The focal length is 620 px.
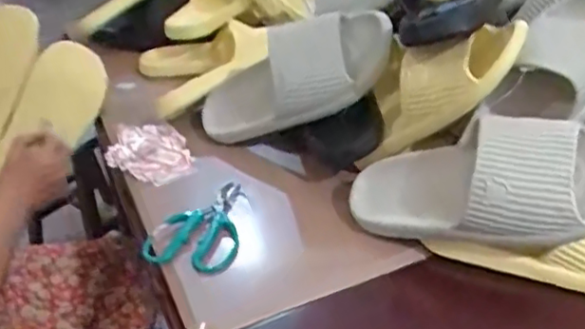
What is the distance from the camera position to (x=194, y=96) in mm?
874

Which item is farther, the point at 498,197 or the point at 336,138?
the point at 336,138

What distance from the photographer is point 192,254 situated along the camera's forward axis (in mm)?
653

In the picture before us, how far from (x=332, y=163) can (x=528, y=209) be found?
0.956 ft

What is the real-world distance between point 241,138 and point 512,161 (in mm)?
369

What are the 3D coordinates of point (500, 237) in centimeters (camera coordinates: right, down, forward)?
(19.0, 6.6, 56.0)

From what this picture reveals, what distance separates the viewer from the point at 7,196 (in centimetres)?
83.0

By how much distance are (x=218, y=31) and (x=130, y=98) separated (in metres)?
0.195

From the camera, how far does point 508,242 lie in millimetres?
560

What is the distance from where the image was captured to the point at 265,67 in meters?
0.787

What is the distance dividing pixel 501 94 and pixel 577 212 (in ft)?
0.465

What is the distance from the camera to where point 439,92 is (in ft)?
2.105

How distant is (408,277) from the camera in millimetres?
611

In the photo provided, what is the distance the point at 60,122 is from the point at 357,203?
0.619 metres

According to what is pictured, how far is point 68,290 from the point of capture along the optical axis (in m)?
1.006

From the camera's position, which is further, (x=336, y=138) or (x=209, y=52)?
(x=209, y=52)

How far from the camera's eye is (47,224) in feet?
6.478

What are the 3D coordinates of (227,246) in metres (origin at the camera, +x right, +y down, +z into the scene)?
(-0.068, 0.086, 0.650)

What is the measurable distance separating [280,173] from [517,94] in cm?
32.2

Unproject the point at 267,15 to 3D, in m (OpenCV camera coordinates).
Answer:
(-0.047, -0.276, 1.158)

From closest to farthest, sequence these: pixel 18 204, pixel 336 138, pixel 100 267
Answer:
pixel 336 138 < pixel 18 204 < pixel 100 267

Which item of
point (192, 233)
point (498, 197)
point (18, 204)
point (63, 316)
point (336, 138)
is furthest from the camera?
point (63, 316)

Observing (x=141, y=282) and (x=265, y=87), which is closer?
(x=265, y=87)
